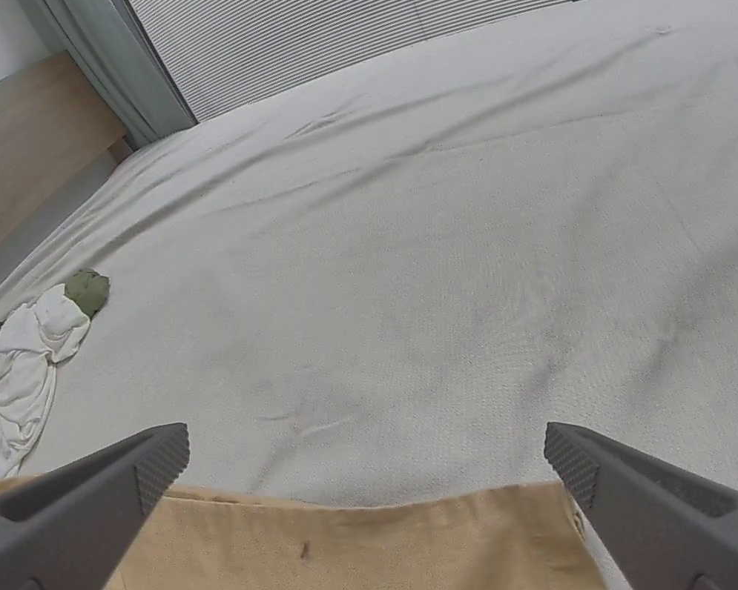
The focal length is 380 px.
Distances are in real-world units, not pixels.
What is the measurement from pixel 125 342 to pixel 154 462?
0.39 metres

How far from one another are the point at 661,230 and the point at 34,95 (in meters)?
1.52

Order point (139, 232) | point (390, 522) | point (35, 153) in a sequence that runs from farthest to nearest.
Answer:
point (35, 153)
point (139, 232)
point (390, 522)

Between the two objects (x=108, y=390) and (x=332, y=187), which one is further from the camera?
(x=332, y=187)

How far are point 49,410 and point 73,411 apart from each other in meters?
0.06

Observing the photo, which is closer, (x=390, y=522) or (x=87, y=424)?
(x=390, y=522)

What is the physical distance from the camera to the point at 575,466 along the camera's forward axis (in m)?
0.08

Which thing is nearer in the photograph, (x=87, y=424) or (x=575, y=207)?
(x=575, y=207)

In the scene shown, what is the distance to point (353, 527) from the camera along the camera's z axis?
0.584ft

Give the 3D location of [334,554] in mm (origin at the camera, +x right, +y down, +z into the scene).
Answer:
(-16, 129, 174)

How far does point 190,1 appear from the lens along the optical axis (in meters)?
0.94

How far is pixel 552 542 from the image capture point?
0.439 ft

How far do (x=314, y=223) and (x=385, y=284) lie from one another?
0.14m

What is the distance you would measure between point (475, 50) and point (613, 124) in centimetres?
45.3

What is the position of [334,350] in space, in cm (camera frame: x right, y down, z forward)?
(-2.4, 4.0, 27.3)

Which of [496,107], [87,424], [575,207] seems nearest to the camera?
[575,207]

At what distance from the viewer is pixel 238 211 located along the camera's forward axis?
492 millimetres

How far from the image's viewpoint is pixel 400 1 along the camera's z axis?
894 millimetres

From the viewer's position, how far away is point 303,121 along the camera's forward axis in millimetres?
676

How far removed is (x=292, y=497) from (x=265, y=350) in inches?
4.80

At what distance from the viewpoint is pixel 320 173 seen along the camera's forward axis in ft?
1.55

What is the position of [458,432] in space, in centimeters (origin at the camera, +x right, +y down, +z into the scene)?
(4.7, 7.4, 19.9)

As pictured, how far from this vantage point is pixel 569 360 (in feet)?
0.65
